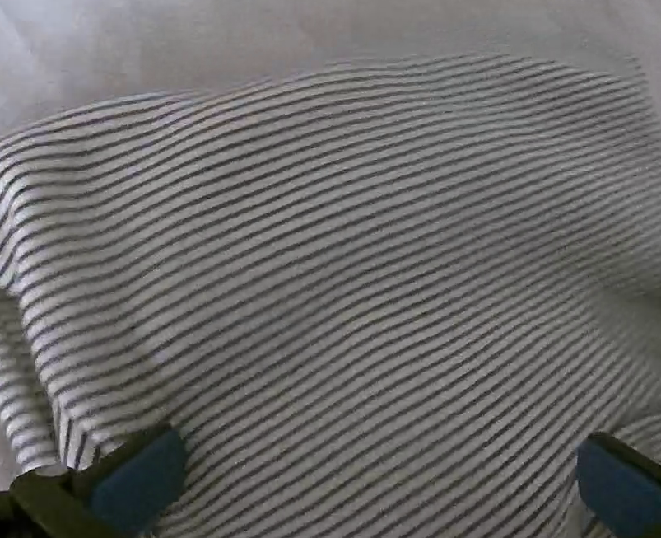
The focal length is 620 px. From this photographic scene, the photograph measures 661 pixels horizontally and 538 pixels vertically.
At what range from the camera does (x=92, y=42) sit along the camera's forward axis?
0.234 m

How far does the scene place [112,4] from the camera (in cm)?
24.6

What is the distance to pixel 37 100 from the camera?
8.38 inches

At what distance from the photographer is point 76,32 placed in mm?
232

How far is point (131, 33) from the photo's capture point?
244mm
